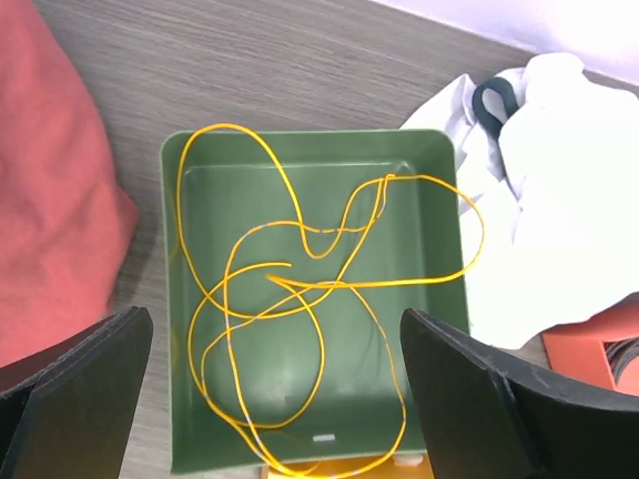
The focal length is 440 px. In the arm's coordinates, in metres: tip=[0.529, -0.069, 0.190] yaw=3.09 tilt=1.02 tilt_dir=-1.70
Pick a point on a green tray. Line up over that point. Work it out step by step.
Green tray: pixel (434, 224)
Where the gripper would land: (250, 321)
Offset right in the image ≈ 0.126 m
Offset up in the image ≈ 0.067 m
Image right, in the arm's axes = (cos(yaw), sin(yaw)) = (cos(3.09), sin(3.09)) = (-0.999, 0.052)
Image up, in the arm's axes = (-sin(yaw), cos(yaw)) = (-0.052, -0.999)
Move = offset right × image right + offset up × image up = 0.126 × (-0.999, 0.052) + 0.067 × (-0.052, -0.999) = (-0.129, -0.060) m
Goal = tip + move = (0.529, -0.069) + (-0.129, -0.060) = (0.400, -0.129) m
Length of the move = √((-0.129)² + (-0.060)²) = 0.142 m
Lined up to begin with (within 0.02 m)? 0.142 ≥ 0.02, so no
